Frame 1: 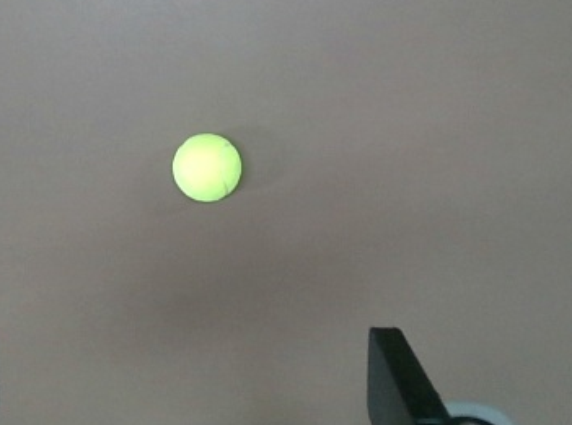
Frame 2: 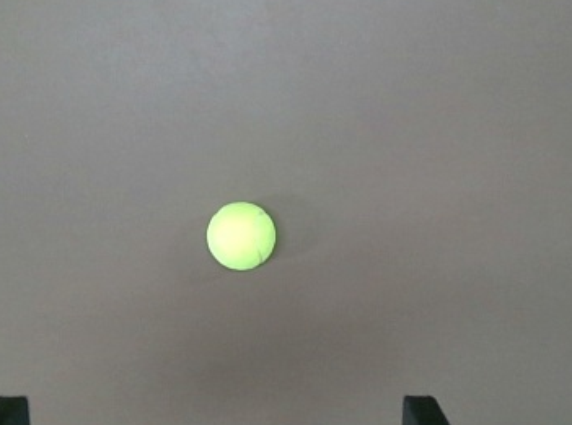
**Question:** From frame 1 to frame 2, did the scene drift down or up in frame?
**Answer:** down

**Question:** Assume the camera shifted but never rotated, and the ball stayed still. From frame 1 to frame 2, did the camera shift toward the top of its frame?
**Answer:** yes

